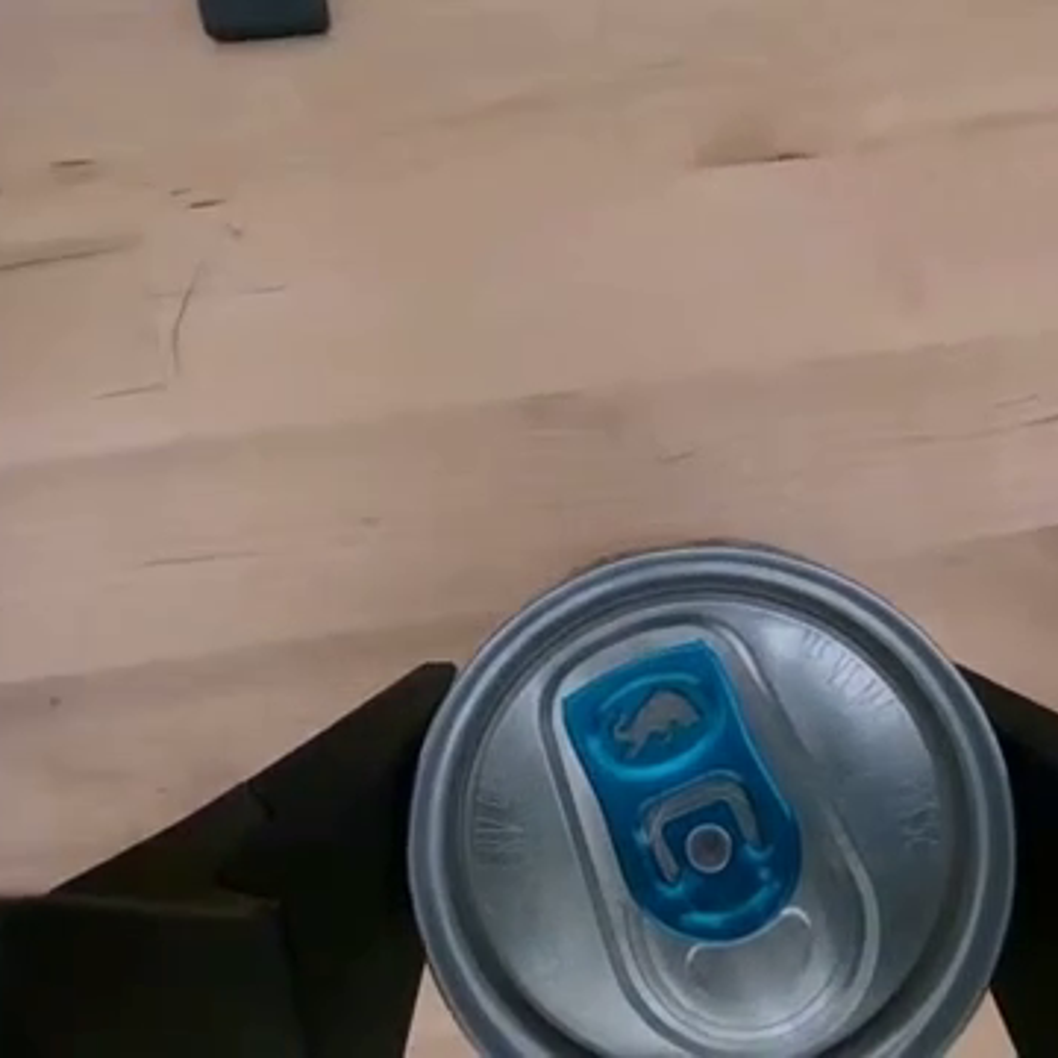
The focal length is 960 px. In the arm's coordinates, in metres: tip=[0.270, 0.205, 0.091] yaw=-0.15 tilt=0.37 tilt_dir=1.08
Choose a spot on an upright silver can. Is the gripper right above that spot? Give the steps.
Upright silver can: at (706, 800)
Spot straight below the gripper: (697, 695)
Error right in the picture ≈ -0.007 m
Error up in the picture ≈ -0.002 m
Picture right, in the arm's axes = (cos(yaw), sin(yaw)) = (cos(-0.15), sin(-0.15)) = (0.989, -0.149)
Picture up, in the arm's axes = (-sin(yaw), cos(yaw)) = (0.149, 0.989)
Move = error right × picture right + error up × picture up = -0.007 × (0.989, -0.149) + (-0.002) × (0.149, 0.989) = (-0.007, -0.001) m
Target = tip + move = (0.270, 0.205) + (-0.007, -0.001) = (0.263, 0.204) m
Distance to move = √((-0.007)² + (-0.001)²) = 0.007 m
Lined up (within 0.02 m)? 0.007 < 0.02, so yes
